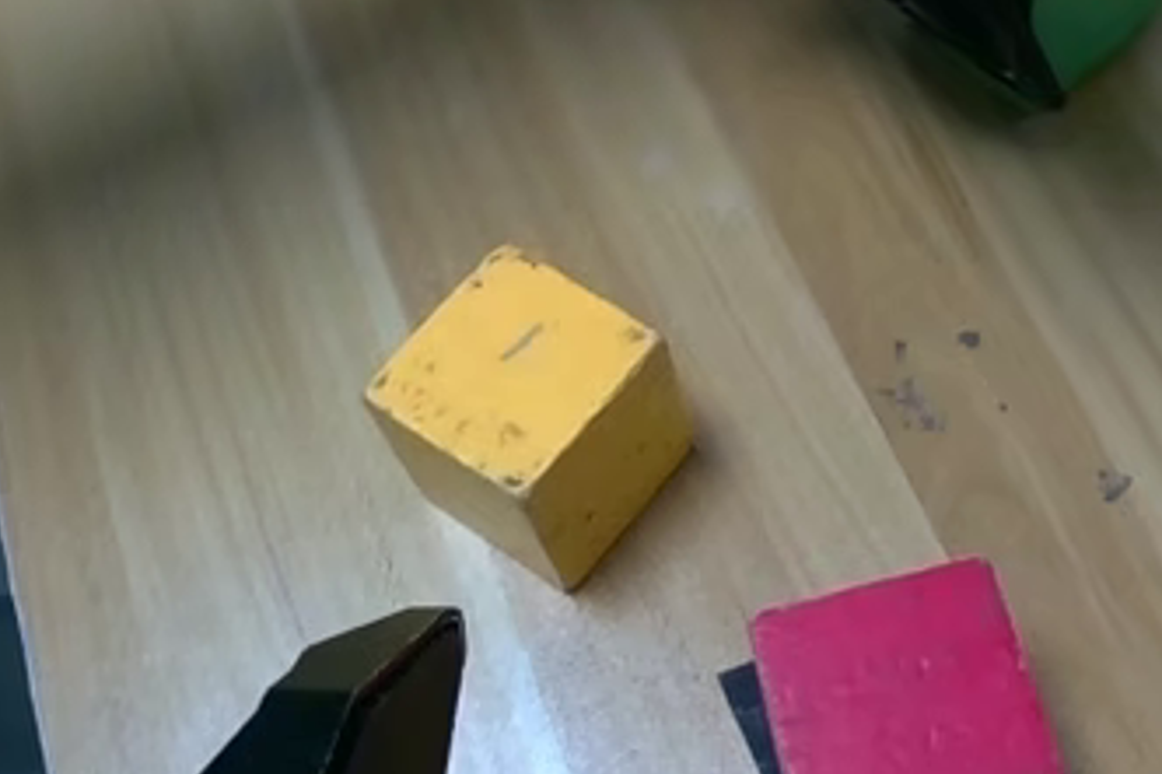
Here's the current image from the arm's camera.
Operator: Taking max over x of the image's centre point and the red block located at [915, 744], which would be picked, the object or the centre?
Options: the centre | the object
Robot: the object
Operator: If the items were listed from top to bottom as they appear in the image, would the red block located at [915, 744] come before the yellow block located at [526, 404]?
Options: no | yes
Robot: no
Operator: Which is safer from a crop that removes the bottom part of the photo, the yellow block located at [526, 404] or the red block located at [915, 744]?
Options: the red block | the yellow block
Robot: the yellow block
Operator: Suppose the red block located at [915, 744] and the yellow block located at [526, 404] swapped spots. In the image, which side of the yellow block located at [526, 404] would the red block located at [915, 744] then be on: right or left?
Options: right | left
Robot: left
